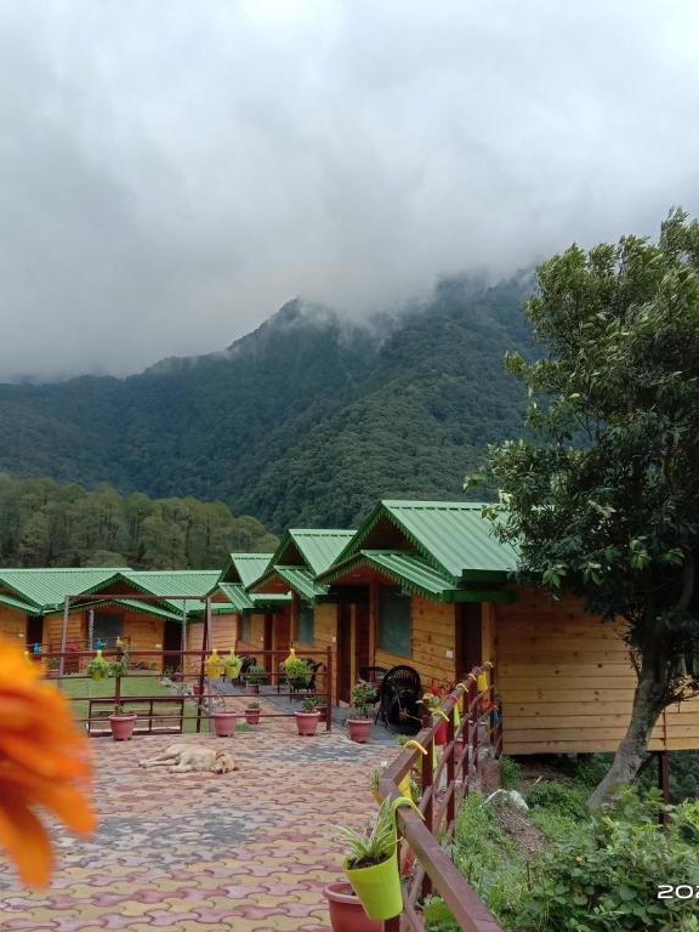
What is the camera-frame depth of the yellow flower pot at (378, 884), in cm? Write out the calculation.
Opposite edges: (370, 864), (386, 921)
Physical size across the line of sight ≈ 24.9 cm
Apparent size = √((386 − 370)² + (921 − 864)²) = 59 px
Focal length ≈ 810 px
Depth = focal length × physical size / apparent size = 810 × 24.9 / 59 = 341.8 cm
